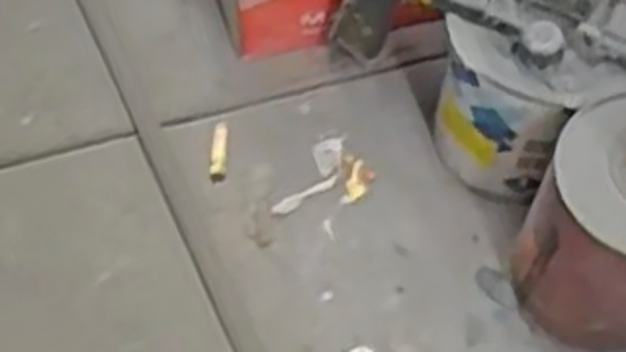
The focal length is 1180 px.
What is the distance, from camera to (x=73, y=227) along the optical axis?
74.0cm

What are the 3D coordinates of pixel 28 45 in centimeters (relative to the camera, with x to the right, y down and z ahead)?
(-19.4, -8.9, 78.7)

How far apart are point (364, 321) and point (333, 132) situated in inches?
5.33

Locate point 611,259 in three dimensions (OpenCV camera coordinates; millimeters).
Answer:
(151, 42, 614)

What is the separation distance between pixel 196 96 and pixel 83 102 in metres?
0.08

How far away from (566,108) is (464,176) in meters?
0.12

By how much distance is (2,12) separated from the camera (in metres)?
0.80

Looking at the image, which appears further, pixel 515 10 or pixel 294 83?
pixel 294 83

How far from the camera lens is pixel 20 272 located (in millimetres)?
726

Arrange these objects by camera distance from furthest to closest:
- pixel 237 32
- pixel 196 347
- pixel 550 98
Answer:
pixel 237 32, pixel 196 347, pixel 550 98

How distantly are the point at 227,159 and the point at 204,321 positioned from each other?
0.11 metres

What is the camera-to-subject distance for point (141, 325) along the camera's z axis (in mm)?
716

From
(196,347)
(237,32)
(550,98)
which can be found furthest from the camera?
(237,32)

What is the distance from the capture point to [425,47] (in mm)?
804

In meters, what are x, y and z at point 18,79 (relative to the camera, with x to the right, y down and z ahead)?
(-0.198, -0.065, 0.776)

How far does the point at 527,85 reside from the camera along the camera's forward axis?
25.69 inches

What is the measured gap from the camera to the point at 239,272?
0.73 metres

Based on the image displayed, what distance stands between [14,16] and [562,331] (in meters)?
0.42

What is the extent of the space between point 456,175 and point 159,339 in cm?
21.4

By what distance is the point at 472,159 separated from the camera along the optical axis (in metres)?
0.73

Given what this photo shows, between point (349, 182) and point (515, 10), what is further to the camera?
point (349, 182)

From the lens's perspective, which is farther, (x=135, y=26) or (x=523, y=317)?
(x=135, y=26)

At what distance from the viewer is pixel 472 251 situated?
2.427ft
